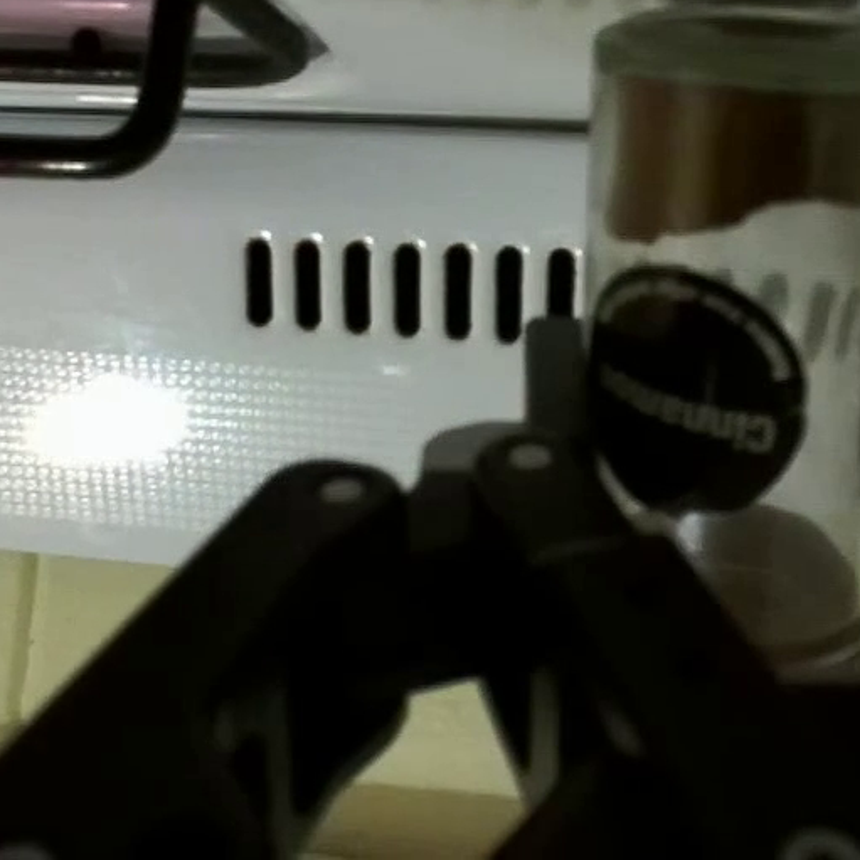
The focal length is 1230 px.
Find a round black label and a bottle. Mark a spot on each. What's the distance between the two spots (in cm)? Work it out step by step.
Round black label: at (695, 369), depth ≈ 14.2 cm
Bottle: at (769, 108), depth ≈ 13.5 cm
Difference in the image plane ≈ 3.0 cm
Depth difference = 14.2 - 13.5 = 0.7 cm
Straight-line distance = √(difference in the image plane² + depth difference²) = √(3.0² + 0.7²) = 3.1 cm
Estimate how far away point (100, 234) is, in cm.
26.9
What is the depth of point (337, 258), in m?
0.260
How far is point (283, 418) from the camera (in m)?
0.270
